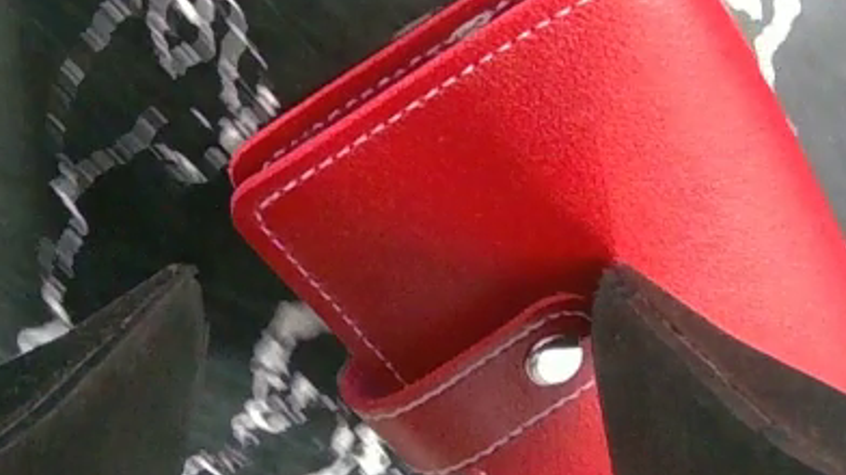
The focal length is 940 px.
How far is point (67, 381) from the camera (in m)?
0.095
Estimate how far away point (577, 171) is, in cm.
12.8
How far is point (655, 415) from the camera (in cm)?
11.3
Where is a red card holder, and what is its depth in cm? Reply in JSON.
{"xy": [549, 143], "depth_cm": 12.6}
